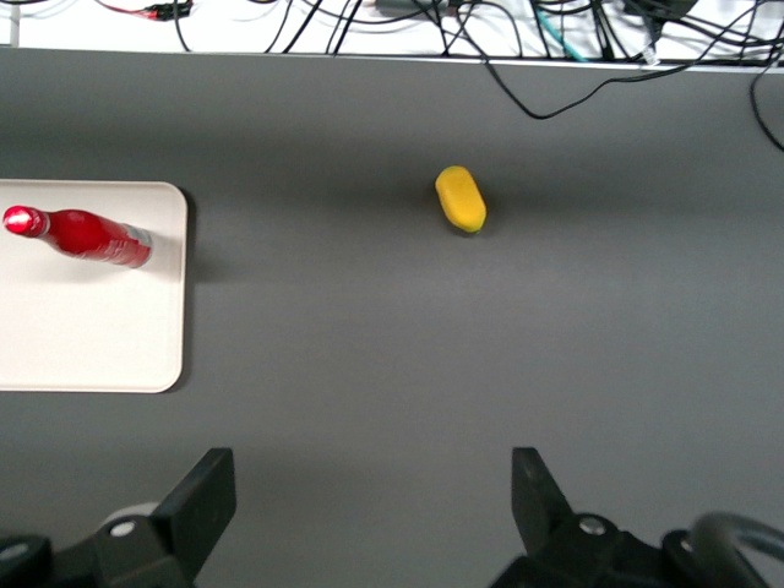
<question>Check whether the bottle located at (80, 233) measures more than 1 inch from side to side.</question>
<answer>Yes.</answer>
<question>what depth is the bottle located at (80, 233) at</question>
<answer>18.5 inches.</answer>
